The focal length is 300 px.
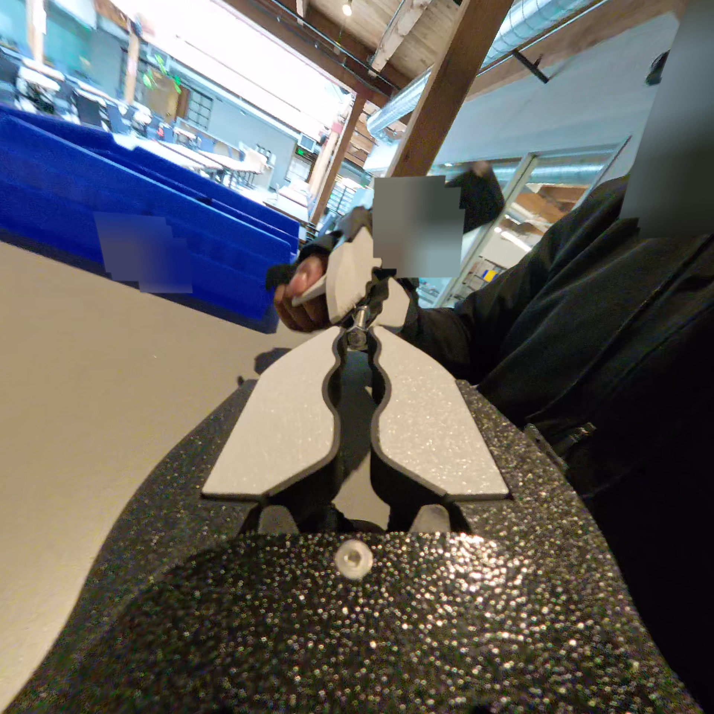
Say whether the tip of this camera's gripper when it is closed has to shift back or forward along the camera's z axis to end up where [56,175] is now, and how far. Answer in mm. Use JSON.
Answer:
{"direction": "forward", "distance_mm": 127}

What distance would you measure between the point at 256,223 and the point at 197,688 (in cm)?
52.3

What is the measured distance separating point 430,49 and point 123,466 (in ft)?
18.197

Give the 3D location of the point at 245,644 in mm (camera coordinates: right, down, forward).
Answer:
(-15, 39, 41)

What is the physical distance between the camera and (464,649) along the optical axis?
0.135 ft

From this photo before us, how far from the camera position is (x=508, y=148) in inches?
117.76

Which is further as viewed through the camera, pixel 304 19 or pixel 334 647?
pixel 304 19

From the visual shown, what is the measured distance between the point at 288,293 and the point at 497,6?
2.019 m

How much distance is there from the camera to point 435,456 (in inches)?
2.85

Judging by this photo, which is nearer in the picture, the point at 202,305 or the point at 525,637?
the point at 525,637

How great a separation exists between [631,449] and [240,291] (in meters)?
0.382

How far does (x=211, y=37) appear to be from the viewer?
15.694 ft

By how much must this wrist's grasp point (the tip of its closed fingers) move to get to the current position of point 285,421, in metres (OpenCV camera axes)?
(-0.019, 0.027, -0.063)

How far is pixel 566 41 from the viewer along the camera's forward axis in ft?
8.518

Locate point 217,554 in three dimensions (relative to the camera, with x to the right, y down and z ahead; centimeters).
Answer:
(-2.3, 3.3, 5.0)

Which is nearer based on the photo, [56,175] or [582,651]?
[582,651]

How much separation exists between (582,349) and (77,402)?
1.258 feet

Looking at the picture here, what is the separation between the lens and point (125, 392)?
199 mm

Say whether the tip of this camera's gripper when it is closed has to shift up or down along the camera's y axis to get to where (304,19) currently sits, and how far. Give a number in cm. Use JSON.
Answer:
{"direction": "up", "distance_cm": 458.7}

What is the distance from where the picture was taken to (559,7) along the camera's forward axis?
1.570 meters

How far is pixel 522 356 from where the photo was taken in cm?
32.8

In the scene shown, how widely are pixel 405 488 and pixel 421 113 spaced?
1.931 meters

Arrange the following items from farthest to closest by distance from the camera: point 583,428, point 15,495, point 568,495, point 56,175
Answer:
1. point 56,175
2. point 583,428
3. point 15,495
4. point 568,495

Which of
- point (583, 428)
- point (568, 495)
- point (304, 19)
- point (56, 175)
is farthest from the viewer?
point (304, 19)

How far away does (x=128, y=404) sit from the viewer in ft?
0.634

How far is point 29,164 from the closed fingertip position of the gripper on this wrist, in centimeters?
35.2

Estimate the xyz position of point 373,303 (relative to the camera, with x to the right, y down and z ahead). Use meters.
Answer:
(0.010, -0.033, 0.187)
